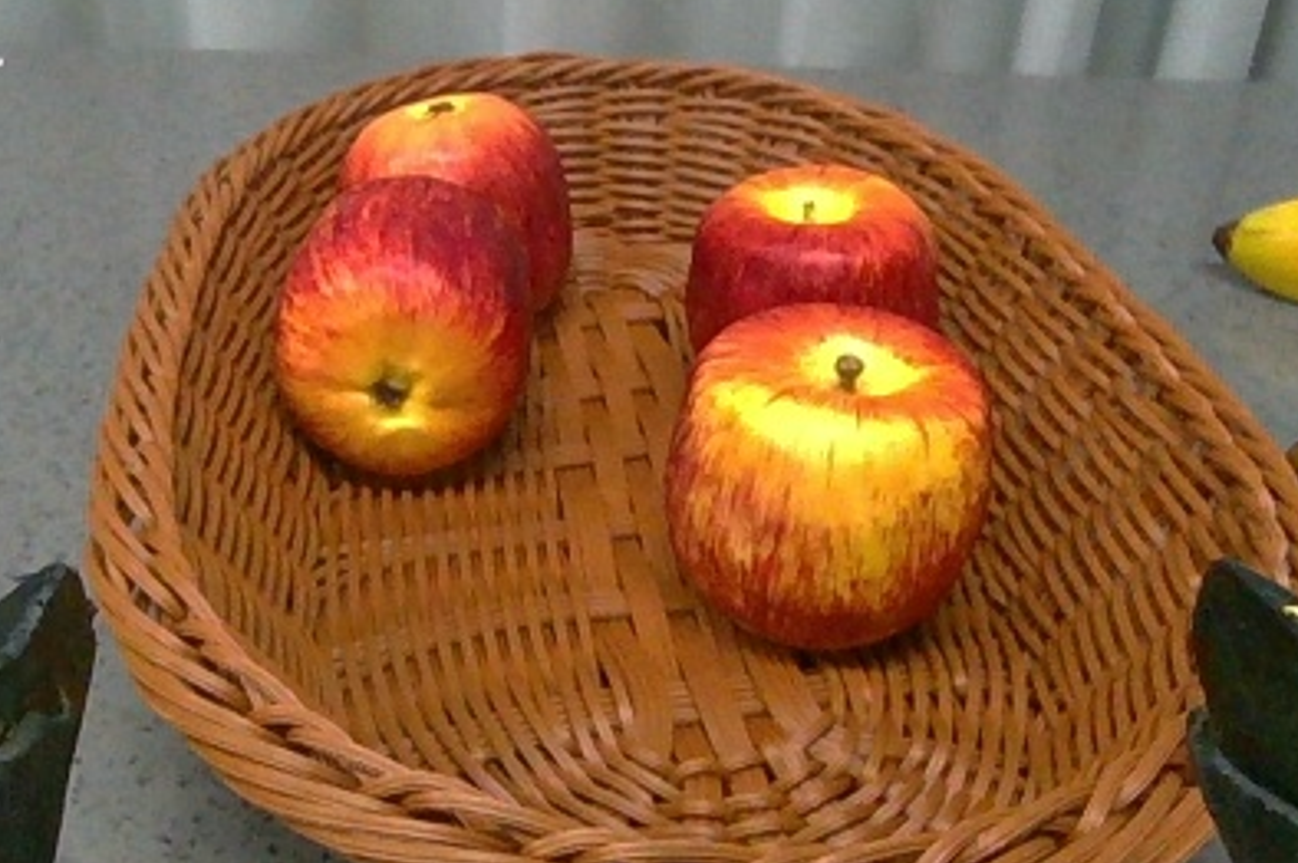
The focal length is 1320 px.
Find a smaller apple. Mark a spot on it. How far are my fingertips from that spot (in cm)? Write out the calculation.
Where the fingertips would meet: pixel (618, 586), depth ≈ 10.2 cm
Smaller apple: pixel (472, 139), depth ≈ 37.5 cm
Ahead = object depth - fingertip depth = 37.5 - 10.2 = 27.3 cm
Right of the fingertips ≈ -1.7 cm
Down from the fingertips ≈ -6.9 cm
Straight-line distance = sqrt(ahead^2 + right^2 + down^2) = sqrt(27.3^2 + (-1.7)^2 + (-6.9)^2) = 28.2 cm
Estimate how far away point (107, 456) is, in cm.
25.4
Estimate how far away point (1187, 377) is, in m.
0.289
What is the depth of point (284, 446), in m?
0.322
